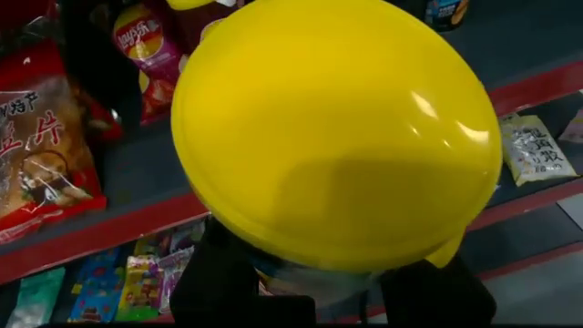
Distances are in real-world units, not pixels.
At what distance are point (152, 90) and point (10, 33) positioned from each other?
0.748ft

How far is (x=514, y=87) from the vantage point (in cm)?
34.9

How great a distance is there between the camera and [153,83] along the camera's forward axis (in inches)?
17.87

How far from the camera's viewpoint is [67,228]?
0.393 metres

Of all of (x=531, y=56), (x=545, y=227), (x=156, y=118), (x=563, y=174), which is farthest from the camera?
(x=545, y=227)

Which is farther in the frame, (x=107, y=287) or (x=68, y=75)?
(x=107, y=287)

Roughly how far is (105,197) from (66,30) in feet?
0.941

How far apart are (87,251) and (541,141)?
98.0cm

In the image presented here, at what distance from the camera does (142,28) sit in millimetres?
425

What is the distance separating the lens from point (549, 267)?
104.1 centimetres

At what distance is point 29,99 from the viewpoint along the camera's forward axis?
1.360 ft

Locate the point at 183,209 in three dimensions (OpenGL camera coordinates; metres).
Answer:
(-0.140, -0.053, -0.373)

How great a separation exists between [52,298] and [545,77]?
1136mm

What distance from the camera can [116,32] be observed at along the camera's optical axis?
432 mm

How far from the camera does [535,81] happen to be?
1.139 feet

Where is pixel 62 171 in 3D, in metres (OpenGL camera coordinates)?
(-0.313, -0.006, -0.392)

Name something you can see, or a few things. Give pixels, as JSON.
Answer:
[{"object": "yellow lid", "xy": [337, 137]}]

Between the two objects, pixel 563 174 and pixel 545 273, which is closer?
pixel 563 174
